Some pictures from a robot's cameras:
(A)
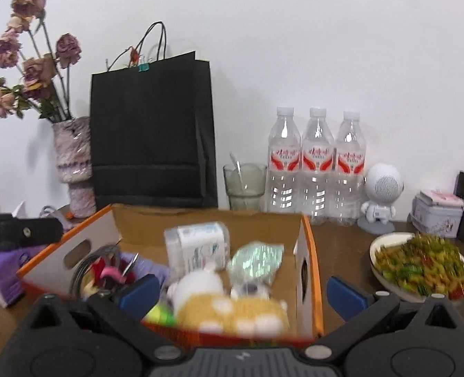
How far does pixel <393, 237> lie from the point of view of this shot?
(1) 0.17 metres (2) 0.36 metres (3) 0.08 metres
(2) 0.36 metres
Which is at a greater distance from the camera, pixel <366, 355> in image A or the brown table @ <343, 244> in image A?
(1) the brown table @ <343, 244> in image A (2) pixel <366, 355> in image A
(1) the brown table @ <343, 244> in image A
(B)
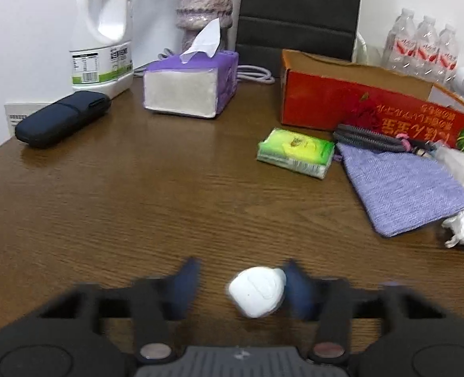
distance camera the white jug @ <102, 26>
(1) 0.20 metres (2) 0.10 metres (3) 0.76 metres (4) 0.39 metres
(4) 0.39 metres
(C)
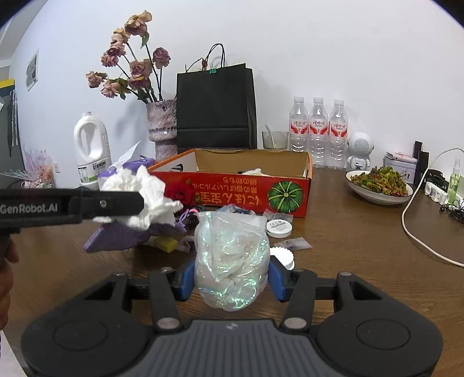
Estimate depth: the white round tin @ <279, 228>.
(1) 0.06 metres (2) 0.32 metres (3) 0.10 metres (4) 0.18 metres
(2) 0.32 metres
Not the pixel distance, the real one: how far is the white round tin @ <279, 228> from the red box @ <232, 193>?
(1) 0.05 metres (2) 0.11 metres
(2) 0.11 metres
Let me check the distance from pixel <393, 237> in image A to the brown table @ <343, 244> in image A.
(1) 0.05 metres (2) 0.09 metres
(2) 0.09 metres
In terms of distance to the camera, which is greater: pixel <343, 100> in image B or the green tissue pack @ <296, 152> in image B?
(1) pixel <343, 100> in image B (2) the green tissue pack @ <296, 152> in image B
(1) pixel <343, 100> in image B
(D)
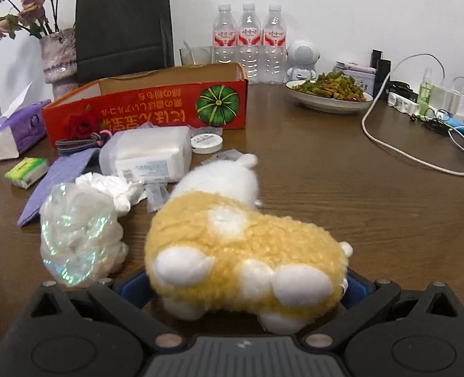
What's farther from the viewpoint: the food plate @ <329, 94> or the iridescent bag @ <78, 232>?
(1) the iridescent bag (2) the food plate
(2) the food plate
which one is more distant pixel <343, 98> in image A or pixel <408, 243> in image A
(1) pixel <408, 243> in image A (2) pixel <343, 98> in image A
(2) pixel <343, 98> in image A
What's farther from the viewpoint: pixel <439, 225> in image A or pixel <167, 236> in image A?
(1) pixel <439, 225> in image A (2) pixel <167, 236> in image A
(1) pixel <439, 225> in image A
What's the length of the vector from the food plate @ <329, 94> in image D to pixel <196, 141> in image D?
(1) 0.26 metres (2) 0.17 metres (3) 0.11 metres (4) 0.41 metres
(1) 0.26 metres
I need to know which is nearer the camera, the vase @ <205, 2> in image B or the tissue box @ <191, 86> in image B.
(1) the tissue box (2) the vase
(1) the tissue box
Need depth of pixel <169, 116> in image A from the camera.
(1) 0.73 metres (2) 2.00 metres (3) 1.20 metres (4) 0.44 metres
(4) 0.44 metres
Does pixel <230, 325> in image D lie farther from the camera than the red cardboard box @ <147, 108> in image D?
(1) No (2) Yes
(1) No
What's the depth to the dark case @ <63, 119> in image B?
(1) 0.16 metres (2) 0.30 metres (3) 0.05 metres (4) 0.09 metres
(2) 0.30 metres
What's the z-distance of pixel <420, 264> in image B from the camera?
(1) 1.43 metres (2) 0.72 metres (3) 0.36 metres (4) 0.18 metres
(4) 0.18 metres
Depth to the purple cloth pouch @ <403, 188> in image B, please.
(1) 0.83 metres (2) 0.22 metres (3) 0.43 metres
(2) 0.22 metres
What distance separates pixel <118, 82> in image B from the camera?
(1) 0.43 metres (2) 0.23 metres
(1) 0.43 metres
